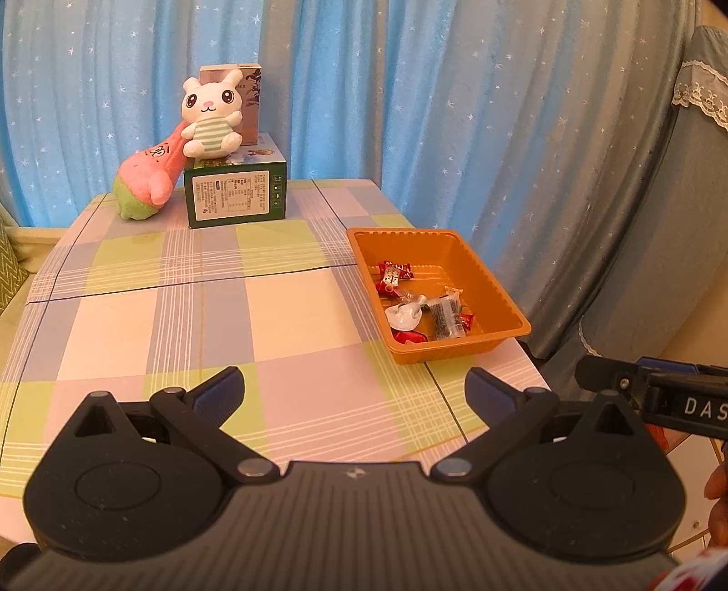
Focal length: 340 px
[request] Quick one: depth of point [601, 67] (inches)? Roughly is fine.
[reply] That's 27 in.
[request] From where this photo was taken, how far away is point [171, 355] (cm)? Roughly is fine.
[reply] Somewhere near 40 cm.
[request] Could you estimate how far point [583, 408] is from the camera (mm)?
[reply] It's 78 mm away.
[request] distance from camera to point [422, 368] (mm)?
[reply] It's 445 mm away.
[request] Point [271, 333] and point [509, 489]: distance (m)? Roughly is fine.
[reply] Around 0.44 m, point to point.
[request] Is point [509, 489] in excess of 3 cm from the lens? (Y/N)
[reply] Y.
